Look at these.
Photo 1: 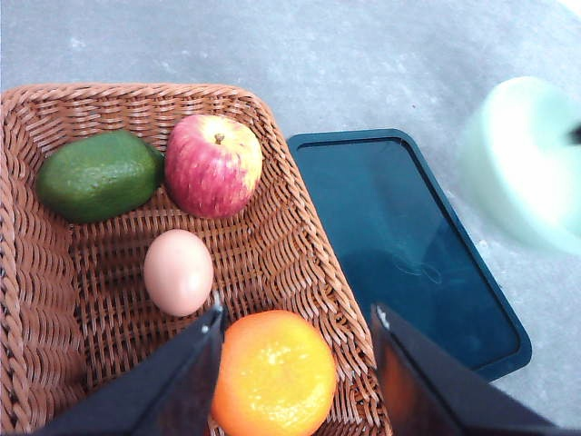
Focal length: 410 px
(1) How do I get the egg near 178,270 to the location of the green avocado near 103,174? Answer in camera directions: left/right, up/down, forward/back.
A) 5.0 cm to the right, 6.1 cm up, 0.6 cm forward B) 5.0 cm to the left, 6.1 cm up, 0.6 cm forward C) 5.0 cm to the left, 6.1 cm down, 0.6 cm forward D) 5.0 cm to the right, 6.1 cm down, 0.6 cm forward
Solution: B
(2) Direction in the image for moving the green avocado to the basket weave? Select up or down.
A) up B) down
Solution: B
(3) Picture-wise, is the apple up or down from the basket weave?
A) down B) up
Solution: B
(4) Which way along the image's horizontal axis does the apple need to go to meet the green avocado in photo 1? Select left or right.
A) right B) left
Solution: B
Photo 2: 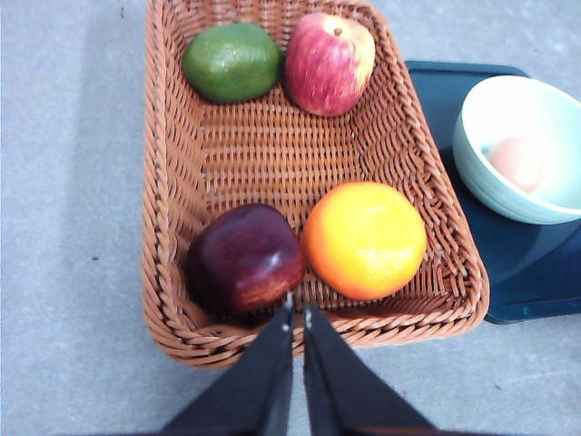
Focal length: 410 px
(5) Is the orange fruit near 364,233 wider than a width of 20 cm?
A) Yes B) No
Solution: B
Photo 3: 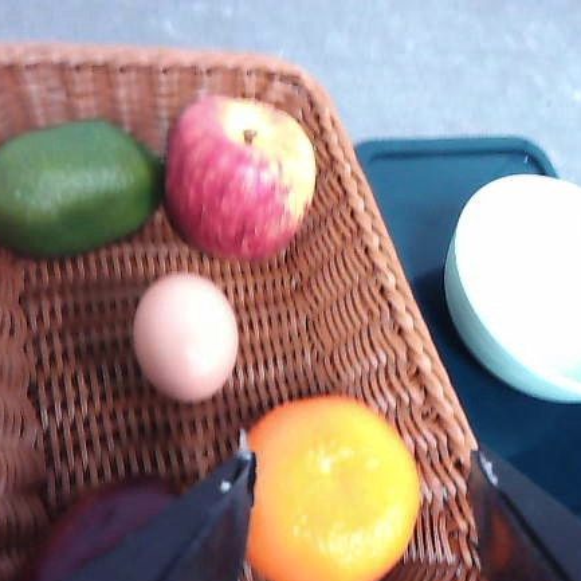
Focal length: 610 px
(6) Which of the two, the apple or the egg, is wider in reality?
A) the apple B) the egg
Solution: A
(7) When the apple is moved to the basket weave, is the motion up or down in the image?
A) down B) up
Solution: A
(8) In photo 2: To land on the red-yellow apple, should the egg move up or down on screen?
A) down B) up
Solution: B
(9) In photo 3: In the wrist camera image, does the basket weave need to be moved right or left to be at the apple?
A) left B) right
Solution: B
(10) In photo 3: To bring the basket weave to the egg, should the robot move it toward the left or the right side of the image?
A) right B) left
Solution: A
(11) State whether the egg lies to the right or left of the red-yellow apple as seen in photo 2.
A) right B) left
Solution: A
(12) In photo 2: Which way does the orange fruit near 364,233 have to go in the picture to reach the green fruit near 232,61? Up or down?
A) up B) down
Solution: A
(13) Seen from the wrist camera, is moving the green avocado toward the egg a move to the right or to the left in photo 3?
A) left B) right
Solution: B
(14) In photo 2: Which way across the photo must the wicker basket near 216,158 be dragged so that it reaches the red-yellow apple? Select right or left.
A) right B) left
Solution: A
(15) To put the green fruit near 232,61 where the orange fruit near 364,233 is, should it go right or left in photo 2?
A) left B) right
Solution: B
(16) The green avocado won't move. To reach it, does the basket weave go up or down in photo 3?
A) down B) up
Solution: B
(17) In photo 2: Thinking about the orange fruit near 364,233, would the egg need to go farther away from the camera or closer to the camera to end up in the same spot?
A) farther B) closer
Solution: B
